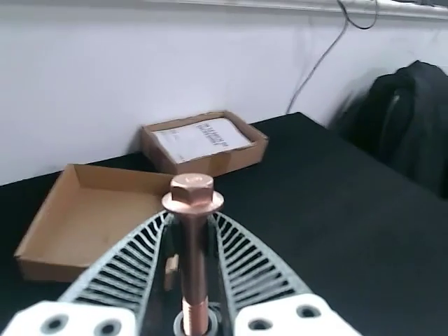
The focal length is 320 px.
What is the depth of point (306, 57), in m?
0.707
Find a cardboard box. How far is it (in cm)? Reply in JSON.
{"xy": [94, 204], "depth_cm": 41.5}
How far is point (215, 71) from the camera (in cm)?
57.3
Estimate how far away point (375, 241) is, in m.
0.470
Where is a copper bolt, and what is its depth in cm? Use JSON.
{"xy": [192, 199], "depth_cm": 11.6}
